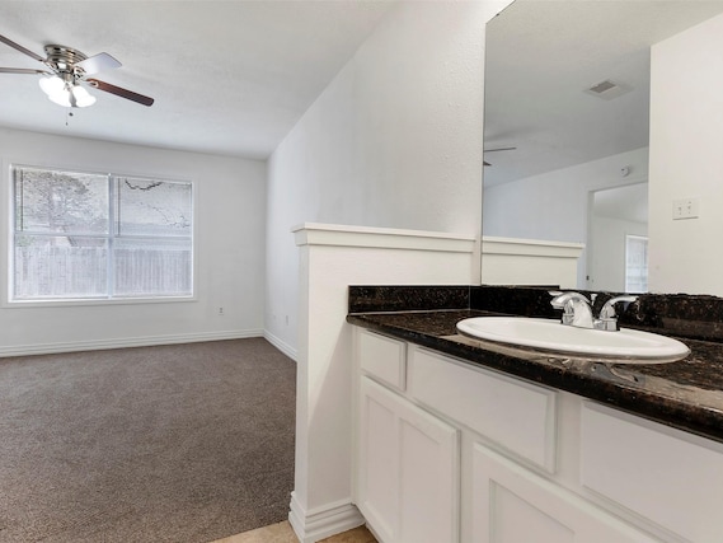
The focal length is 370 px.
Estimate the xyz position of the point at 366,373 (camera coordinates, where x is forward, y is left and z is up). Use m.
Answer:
(1.31, -0.02, -0.36)

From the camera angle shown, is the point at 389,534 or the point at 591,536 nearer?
the point at 591,536

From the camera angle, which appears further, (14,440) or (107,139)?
(107,139)

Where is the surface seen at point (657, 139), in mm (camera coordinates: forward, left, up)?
(990, -777, 347)

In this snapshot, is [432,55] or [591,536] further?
[432,55]

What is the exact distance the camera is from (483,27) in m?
1.55

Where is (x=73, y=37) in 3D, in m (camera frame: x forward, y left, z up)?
(2.38, 1.86, 1.51)

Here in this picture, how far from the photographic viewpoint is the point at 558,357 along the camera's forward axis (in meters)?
0.71

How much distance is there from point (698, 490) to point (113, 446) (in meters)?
2.46

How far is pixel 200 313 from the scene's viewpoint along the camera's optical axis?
4893 millimetres

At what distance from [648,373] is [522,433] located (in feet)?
0.80

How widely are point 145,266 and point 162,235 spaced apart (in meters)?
0.44

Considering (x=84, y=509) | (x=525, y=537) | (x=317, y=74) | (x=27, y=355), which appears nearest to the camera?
(x=525, y=537)

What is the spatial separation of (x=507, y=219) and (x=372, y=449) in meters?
1.01

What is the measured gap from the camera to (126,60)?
2.69 metres

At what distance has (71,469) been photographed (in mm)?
1787

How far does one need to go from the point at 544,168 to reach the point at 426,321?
724 mm

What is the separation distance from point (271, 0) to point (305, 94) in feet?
3.71

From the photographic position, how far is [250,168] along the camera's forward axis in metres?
5.18

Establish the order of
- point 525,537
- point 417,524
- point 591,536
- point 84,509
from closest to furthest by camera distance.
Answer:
point 591,536 < point 525,537 < point 417,524 < point 84,509

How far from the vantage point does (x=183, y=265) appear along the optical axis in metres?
4.89

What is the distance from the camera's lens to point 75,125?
391cm

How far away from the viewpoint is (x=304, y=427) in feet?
4.55
